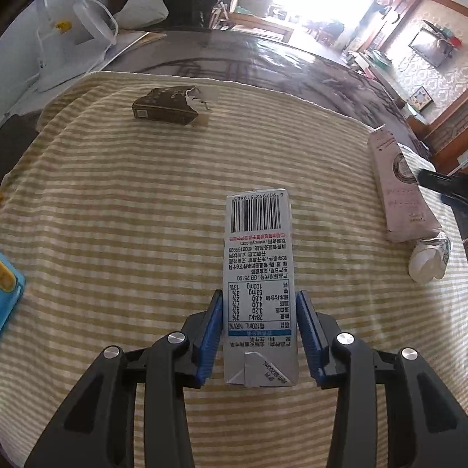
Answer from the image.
- physical length of the barcode near x=253, y=213: 2.9 cm
- the barcode near x=253, y=213 to the striped cloth near x=109, y=218 straight line: 11.9 cm
- camera-to-striped cloth distance: 14.7 cm
